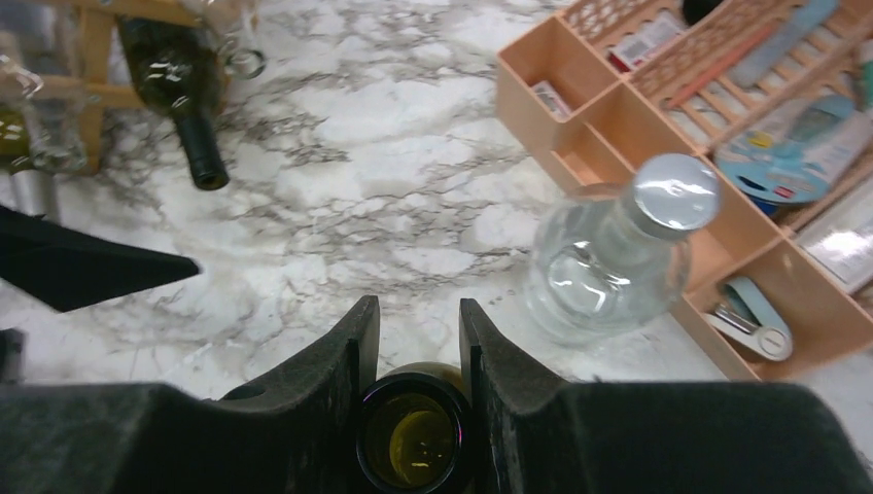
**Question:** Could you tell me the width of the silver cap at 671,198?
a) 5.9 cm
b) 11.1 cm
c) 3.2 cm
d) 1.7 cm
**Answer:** c)

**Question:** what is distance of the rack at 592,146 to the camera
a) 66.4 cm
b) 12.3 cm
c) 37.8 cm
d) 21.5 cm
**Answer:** c)

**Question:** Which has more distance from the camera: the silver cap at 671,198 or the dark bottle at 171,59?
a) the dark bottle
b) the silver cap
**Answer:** a)

